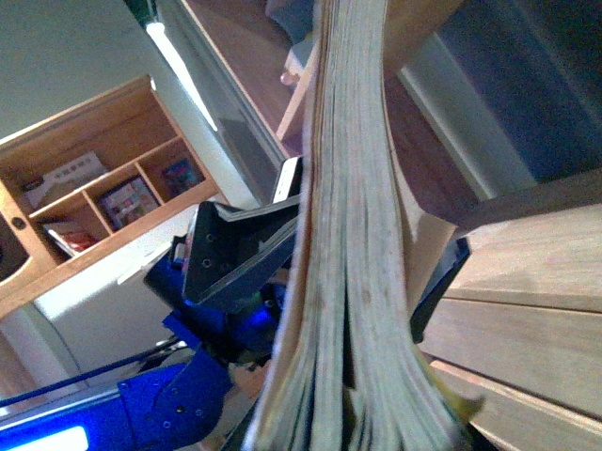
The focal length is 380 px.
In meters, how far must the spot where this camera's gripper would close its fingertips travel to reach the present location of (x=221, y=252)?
0.12

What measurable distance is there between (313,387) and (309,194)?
0.04 m

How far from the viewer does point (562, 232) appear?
0.43m

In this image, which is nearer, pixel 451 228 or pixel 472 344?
pixel 451 228

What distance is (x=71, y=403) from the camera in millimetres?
257

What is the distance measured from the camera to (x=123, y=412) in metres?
0.26

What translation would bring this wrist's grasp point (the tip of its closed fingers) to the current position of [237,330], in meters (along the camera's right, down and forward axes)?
(-0.055, 0.052, 0.177)

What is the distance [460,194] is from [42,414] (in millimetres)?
782

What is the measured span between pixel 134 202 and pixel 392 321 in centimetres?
192.6

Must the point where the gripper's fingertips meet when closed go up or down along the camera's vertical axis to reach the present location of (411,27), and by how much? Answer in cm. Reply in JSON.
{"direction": "up", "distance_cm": 28.8}

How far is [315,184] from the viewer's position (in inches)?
2.91

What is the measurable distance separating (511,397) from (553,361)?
151mm

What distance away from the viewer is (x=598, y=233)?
0.38 metres

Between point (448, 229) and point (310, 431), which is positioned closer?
point (310, 431)

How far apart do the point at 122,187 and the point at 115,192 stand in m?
0.04

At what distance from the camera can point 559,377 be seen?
0.41m

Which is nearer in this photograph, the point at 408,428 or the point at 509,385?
the point at 408,428

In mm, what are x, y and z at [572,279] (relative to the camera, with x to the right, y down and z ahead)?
(246, 45, 337)

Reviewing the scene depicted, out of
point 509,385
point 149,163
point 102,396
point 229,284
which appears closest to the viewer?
point 229,284

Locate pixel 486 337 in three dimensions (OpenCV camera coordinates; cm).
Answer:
(24.2, 14.1, 48.5)

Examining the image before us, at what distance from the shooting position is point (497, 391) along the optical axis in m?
0.54

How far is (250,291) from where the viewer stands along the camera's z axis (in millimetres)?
199

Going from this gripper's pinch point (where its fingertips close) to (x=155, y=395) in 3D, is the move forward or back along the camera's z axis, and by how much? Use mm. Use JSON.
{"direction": "forward", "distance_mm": 164}

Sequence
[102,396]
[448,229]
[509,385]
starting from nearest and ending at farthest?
1. [448,229]
2. [102,396]
3. [509,385]

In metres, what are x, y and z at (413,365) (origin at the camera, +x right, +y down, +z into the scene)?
(0.019, 0.023, 0.062)

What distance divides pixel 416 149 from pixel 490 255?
340 mm

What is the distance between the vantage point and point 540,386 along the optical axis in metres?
0.45
